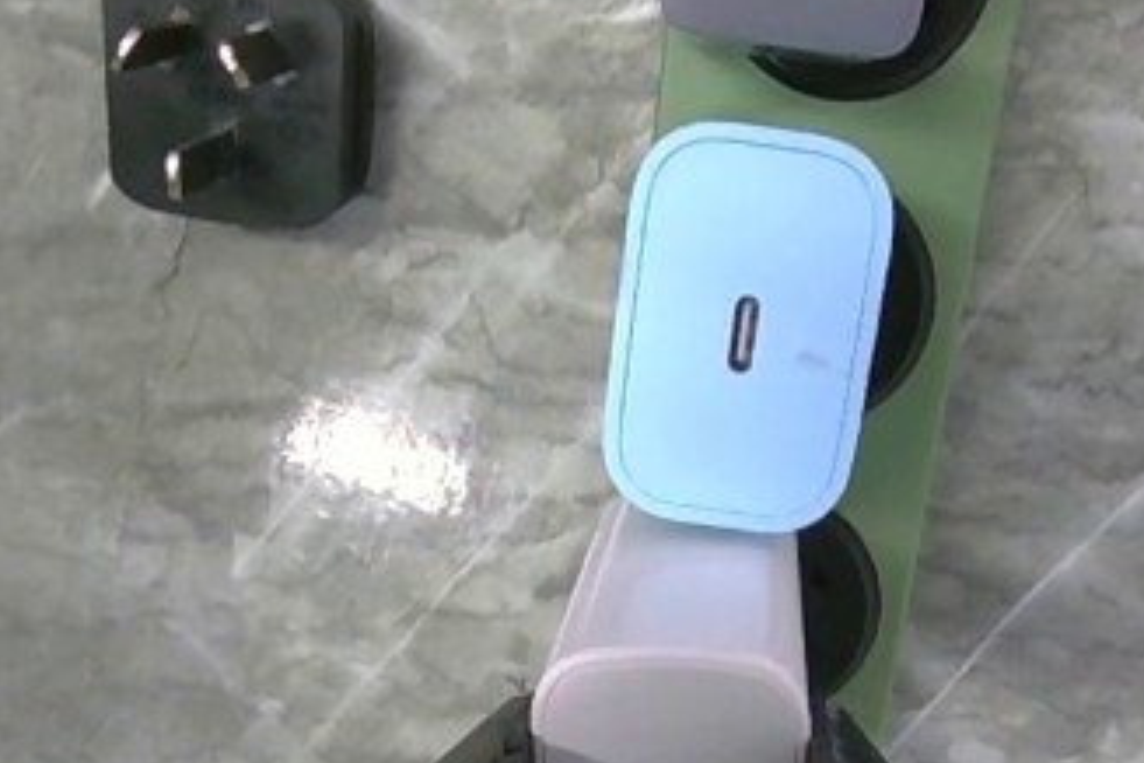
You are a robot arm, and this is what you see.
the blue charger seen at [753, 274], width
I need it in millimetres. 27 mm
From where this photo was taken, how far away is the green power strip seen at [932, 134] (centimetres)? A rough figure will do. 18 cm
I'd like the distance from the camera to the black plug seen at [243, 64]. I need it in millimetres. 178 mm
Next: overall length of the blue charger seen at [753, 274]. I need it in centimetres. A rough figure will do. 4 cm
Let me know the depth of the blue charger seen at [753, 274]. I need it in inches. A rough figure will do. 6 in
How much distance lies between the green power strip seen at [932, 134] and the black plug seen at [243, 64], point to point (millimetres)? 91 mm
